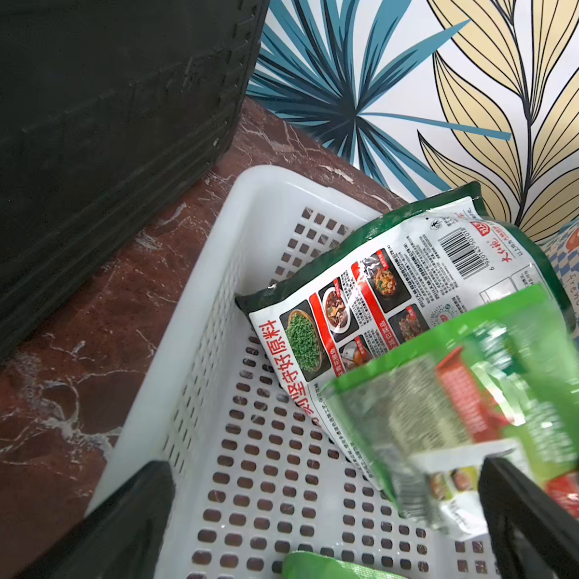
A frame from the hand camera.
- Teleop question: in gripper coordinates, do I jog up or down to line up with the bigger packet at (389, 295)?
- down
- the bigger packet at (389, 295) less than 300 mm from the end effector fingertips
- yes
